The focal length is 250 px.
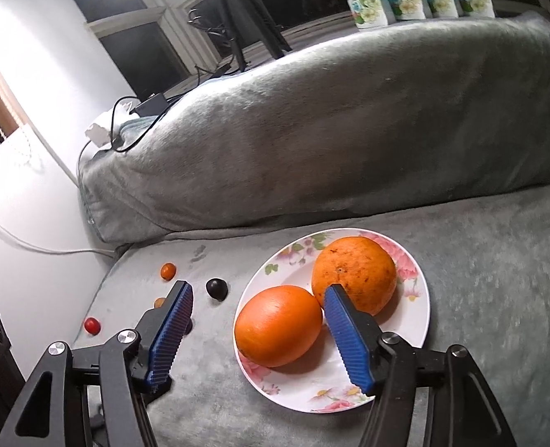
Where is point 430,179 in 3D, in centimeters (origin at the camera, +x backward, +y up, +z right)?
(-24.0, 4.7, 17.3)

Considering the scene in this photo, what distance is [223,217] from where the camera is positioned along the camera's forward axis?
361mm

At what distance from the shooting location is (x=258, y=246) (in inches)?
13.45

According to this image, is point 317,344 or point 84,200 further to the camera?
point 84,200

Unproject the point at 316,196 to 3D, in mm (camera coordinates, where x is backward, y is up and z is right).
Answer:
(-292, 31, 48)

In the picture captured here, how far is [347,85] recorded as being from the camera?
19.5 centimetres

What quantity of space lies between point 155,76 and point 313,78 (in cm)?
87.0

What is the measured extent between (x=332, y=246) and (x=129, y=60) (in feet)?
2.989

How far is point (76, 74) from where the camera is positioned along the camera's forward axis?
0.403 metres

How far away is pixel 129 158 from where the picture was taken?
0.318m

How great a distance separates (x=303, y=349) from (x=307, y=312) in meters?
0.030

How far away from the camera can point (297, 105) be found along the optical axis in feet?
0.716

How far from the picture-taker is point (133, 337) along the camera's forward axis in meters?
0.069

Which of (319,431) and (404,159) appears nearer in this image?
(319,431)

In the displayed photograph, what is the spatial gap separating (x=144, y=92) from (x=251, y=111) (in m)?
0.751

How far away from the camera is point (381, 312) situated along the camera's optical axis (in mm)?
202

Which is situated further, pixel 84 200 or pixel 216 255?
pixel 84 200
